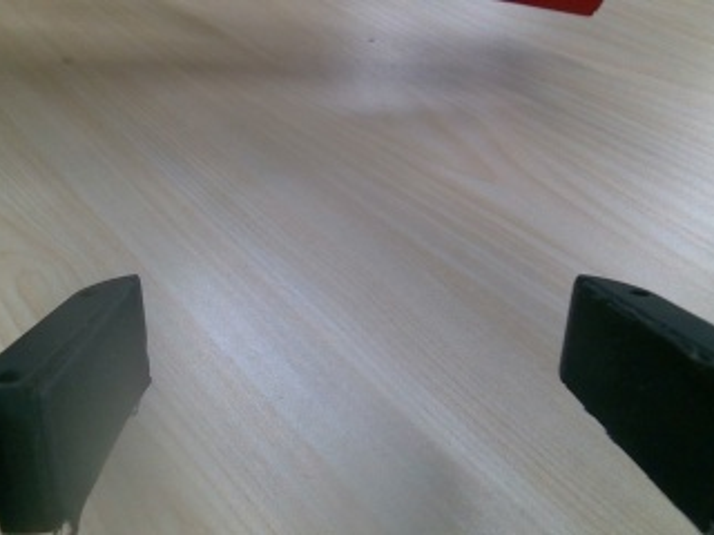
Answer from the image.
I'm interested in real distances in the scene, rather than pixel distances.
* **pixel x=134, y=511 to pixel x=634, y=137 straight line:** 9.8 inches.
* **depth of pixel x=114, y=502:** 5.0 inches.
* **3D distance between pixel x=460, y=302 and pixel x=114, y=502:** 4.9 inches.
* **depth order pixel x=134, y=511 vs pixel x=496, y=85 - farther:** Pixel x=496, y=85.
